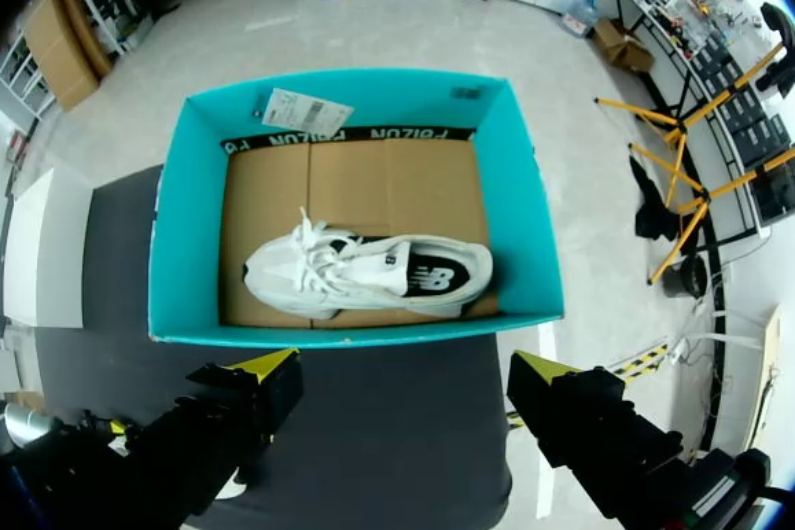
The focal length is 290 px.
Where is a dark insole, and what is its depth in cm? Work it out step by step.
Position in the image: (434, 275)
Opposite edges: (436, 294), (439, 257)
Size in the image = √((439 - 436)² + (294 - 257)²) = 37 px
True size ≈ 4.0 cm
Distance from the camera = focal length · true size / size in the image = 290 · 4.0 / 37 = 31.4 cm
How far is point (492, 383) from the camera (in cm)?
37.1
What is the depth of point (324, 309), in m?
0.306
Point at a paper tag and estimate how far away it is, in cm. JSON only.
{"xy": [290, 110], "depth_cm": 32.1}
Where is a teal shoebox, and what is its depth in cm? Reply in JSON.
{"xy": [397, 103], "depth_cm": 33.7}
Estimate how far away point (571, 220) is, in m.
1.325
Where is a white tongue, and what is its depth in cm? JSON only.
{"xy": [385, 271], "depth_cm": 27.3}
